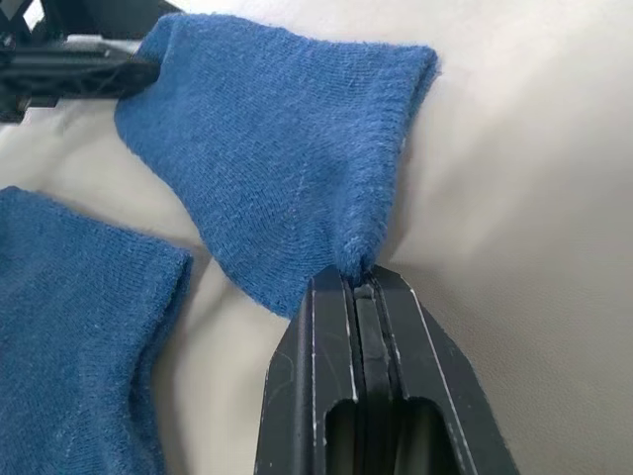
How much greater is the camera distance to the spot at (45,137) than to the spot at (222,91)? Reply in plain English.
Compared with the spot at (222,91), the spot at (45,137) is farther from the lens by 7.6 cm.
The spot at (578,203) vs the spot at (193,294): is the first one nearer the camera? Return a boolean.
True
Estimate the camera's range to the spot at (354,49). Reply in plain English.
The depth of the spot at (354,49) is 11.7 cm.
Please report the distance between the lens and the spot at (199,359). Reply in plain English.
Looking through the camera, the spot at (199,359) is about 11.8 cm away.
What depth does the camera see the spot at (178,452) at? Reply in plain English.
The z-distance from the camera to the spot at (178,452) is 10.7 cm.
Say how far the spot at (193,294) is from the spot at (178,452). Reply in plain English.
The 3D distance between the spot at (193,294) and the spot at (178,452) comes to 4.5 cm.
